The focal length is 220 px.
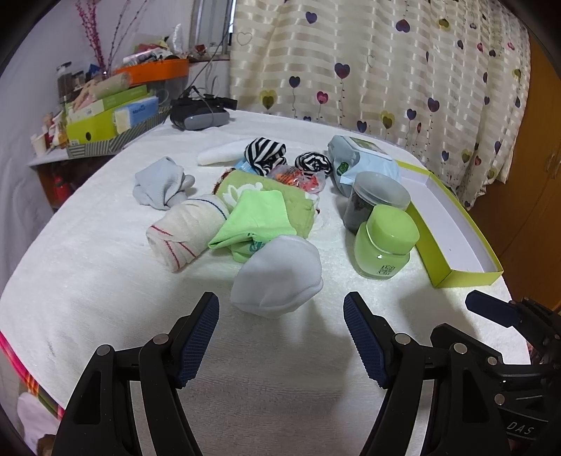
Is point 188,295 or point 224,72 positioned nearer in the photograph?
point 188,295

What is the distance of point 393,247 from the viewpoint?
0.544 ft

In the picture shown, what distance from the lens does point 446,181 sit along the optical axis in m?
0.804

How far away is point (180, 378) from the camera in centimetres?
5.9

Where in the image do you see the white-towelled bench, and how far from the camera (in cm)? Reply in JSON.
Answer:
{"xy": [105, 280], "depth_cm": 15.3}

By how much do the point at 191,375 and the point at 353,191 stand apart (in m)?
0.222

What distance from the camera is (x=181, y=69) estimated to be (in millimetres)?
565

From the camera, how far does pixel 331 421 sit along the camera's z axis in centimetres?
10.4

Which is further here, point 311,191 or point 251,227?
point 311,191

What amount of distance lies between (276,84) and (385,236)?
2.273 ft

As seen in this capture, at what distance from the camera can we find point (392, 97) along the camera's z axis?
616mm

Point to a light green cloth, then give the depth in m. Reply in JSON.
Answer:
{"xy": [255, 218], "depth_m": 0.194}

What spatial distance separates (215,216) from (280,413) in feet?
0.534

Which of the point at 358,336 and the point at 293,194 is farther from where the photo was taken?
the point at 293,194

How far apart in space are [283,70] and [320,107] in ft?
0.657

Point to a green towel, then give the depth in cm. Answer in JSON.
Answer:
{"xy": [275, 185], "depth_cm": 22.4}

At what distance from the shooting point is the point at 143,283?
0.531 ft

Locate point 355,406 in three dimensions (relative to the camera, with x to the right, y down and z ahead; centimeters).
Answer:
(5.4, 12.0, 11.3)

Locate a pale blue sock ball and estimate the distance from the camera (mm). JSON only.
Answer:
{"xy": [276, 276], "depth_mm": 131}

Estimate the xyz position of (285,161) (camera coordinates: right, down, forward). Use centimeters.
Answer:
(0.7, -10.6, 28.6)

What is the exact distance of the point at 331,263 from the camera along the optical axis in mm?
208
